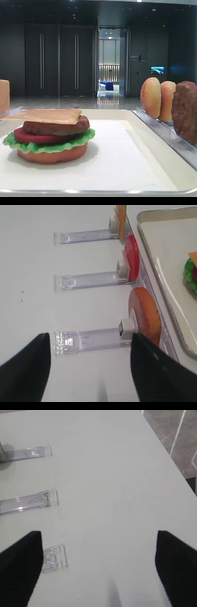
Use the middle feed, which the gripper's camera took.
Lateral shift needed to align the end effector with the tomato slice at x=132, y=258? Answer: right: 7.6 cm
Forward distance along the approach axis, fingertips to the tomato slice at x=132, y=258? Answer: approx. 24.7 cm
